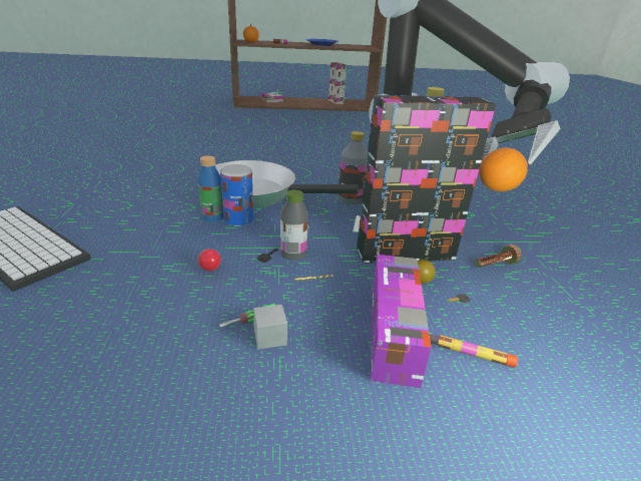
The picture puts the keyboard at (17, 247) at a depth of 74 cm.
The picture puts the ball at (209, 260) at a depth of 71 cm.
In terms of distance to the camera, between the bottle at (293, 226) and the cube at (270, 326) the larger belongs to the bottle.
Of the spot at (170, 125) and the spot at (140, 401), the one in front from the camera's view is the spot at (140, 401).
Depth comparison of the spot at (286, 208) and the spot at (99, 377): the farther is the spot at (286, 208).
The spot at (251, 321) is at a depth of 62 cm.
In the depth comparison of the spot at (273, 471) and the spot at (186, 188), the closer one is the spot at (273, 471).
